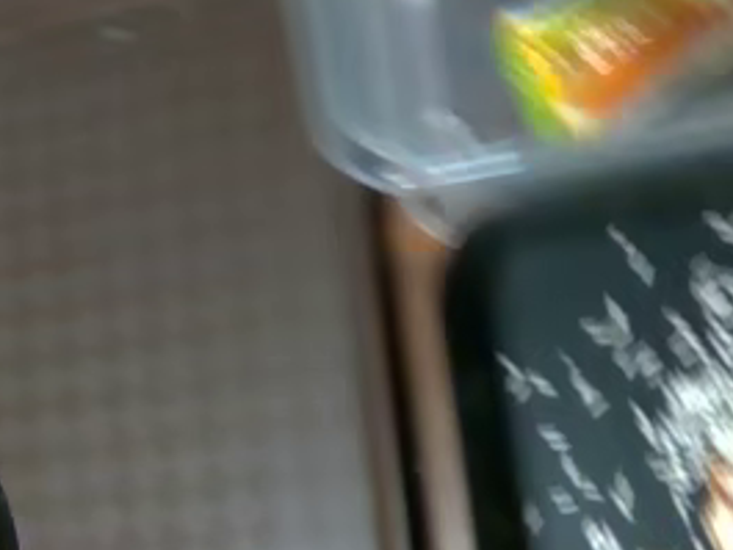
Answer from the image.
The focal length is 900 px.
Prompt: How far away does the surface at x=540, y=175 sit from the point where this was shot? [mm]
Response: Approximately 281 mm

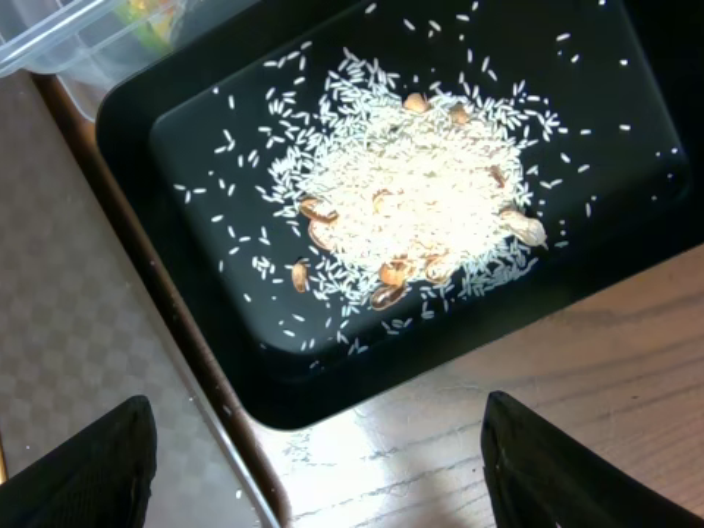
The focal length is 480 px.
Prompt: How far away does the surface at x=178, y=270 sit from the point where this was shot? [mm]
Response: Approximately 233 mm

